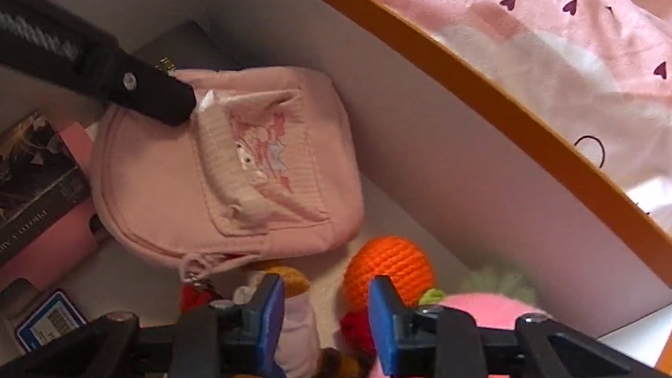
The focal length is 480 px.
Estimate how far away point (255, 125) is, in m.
0.20
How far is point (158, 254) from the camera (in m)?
0.17
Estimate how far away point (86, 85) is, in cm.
11.1
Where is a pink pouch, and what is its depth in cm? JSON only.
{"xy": [243, 171], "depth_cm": 19.0}
